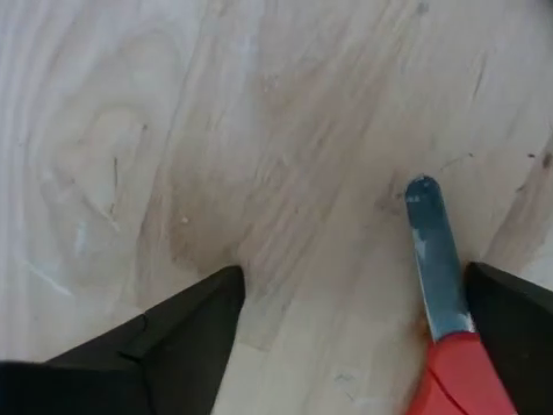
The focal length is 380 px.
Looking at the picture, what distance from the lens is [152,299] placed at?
10.7cm

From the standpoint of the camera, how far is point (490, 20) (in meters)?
0.078

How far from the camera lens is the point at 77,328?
0.112m

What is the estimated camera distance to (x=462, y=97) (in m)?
0.084

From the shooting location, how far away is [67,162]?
0.320 feet

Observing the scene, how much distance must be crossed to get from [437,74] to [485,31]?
0.013 m

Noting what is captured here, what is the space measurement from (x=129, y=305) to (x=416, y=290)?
7.9cm

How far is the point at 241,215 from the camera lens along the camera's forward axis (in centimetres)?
9.7

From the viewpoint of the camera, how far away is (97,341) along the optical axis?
6.8 centimetres

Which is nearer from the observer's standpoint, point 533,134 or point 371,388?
point 533,134

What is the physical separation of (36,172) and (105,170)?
0.68 inches

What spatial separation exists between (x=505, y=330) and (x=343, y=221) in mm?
46

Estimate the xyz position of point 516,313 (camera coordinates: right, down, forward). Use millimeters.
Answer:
(53, 23, 78)

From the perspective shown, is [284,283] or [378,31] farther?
[284,283]

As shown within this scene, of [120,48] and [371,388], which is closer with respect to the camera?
[120,48]

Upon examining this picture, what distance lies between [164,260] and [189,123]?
3.7cm

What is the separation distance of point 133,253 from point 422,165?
7.8cm

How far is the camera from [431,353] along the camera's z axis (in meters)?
0.098

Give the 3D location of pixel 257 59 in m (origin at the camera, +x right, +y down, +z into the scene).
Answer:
(-0.004, -0.033, 0.086)

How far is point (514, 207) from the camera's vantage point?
0.090 meters

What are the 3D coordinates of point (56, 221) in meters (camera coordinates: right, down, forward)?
(-0.056, 0.004, 0.103)
